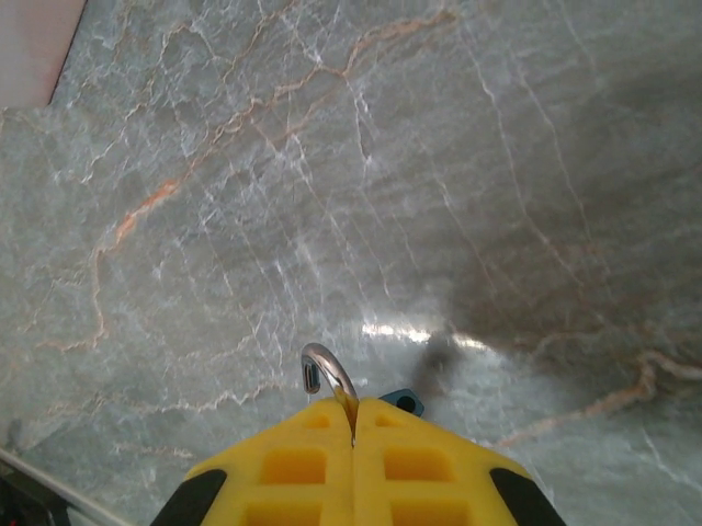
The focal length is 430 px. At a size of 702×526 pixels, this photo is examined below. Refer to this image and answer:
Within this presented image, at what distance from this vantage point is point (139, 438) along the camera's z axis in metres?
0.22

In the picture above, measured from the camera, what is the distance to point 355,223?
0.12 meters

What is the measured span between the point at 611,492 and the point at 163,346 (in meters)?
0.17

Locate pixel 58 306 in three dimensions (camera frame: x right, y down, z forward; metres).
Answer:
(-0.164, 0.026, 0.235)

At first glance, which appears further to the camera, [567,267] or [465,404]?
[465,404]

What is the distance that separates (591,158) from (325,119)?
0.219 feet

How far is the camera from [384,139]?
0.11 m

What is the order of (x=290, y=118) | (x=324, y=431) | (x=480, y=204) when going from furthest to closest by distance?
(x=290, y=118), (x=480, y=204), (x=324, y=431)

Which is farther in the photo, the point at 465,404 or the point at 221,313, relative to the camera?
the point at 221,313

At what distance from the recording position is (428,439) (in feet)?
0.24

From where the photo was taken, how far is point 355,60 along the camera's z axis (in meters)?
0.11

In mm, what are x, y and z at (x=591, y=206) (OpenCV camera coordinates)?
(49, -11, 89)

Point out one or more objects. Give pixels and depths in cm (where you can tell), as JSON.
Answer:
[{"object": "padlock", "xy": [403, 402]}, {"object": "table", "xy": [330, 164], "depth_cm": 12.0}]

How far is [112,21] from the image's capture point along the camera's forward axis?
154 millimetres

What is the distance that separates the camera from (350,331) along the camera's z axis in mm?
131

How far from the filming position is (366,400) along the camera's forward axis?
88mm

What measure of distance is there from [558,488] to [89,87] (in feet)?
0.70

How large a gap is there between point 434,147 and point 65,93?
169 mm
